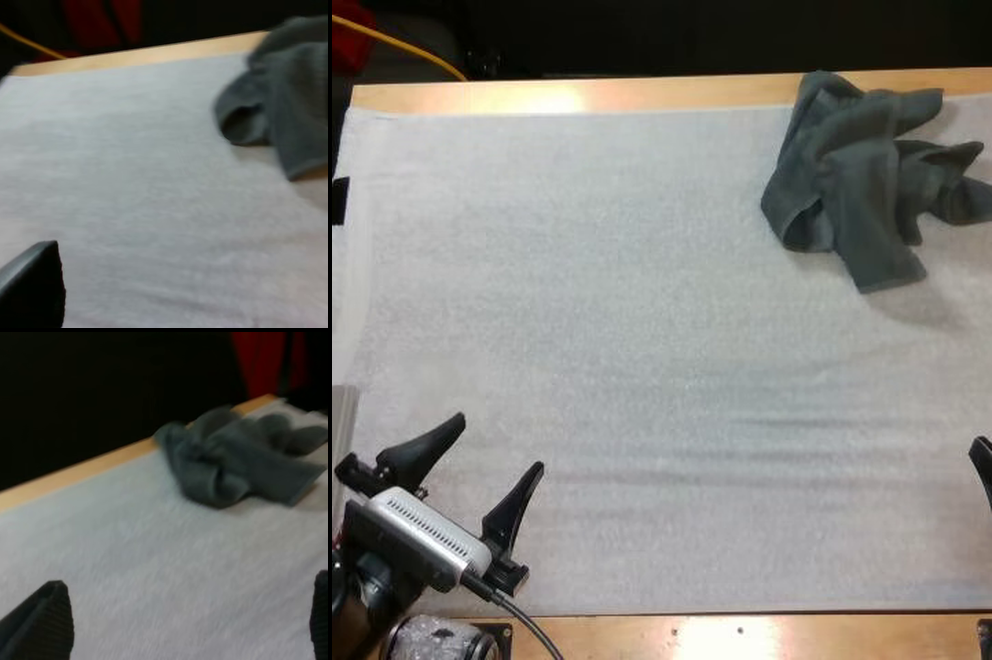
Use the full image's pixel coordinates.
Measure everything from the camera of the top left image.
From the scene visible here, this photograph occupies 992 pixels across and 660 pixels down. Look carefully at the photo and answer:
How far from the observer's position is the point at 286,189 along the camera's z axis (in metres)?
0.48

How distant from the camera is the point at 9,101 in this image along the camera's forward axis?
3.042 ft

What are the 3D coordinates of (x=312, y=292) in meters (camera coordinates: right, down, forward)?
(0.139, 0.122, 0.388)

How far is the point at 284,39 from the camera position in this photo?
546 millimetres

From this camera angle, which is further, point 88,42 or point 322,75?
point 88,42

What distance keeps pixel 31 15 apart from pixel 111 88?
2.367 feet

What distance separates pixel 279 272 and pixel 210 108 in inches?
11.89

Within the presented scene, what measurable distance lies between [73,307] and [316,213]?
29.1cm

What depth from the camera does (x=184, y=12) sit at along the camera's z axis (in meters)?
1.26

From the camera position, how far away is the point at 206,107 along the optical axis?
64.9cm

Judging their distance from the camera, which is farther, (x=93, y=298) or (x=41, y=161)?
(x=41, y=161)

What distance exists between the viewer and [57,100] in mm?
848

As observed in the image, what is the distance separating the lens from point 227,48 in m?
0.74

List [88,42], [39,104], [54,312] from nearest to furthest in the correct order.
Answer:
[54,312] → [39,104] → [88,42]

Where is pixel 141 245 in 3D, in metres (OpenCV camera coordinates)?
(-0.027, 0.099, 0.505)

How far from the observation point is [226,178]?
1.739ft

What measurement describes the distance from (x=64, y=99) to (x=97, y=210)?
1.129 feet

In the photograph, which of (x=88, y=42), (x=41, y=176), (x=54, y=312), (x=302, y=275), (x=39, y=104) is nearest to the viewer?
(x=54, y=312)

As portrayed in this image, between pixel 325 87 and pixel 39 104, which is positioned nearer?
pixel 325 87

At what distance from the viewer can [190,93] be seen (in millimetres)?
690

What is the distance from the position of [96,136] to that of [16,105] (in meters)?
0.28

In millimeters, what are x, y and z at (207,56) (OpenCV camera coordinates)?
(78, -193, 751)

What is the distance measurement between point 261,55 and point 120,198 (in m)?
0.27
